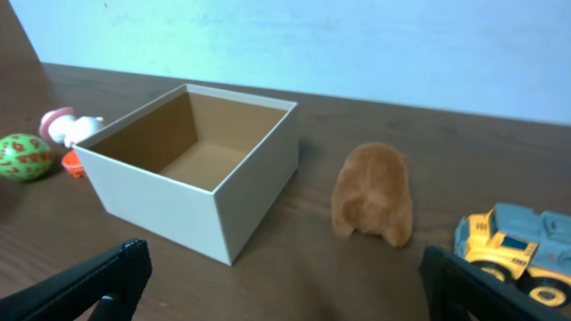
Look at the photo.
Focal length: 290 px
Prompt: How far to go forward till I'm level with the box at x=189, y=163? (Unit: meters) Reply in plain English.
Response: About 0.321 metres, forward only.

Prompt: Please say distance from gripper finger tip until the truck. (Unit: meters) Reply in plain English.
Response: Around 0.247 metres, I'd say.

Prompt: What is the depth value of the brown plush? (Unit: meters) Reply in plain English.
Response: About 0.287 metres from the camera.

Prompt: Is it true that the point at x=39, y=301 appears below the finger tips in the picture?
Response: Yes.

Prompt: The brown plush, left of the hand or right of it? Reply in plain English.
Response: From what I can see, right.

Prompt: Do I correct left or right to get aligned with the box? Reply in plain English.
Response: Confirmed: left.

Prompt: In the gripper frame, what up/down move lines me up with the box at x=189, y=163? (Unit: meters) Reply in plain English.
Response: You'd move 0.116 metres down.

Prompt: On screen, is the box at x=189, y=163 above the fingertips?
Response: Yes.

